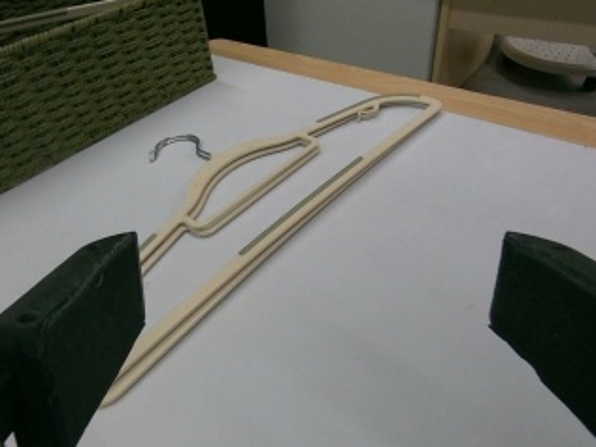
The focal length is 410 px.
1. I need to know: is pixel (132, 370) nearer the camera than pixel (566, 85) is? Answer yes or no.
Yes.
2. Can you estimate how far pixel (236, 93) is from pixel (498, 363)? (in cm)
Estimated: 41.7 cm.
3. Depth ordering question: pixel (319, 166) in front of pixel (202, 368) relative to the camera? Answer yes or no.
No.
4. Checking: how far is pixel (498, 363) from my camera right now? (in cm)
It's about 23.1 cm away.
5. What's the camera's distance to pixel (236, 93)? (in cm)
It's 51.3 cm away.
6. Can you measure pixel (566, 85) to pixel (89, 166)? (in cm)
~182.8 cm
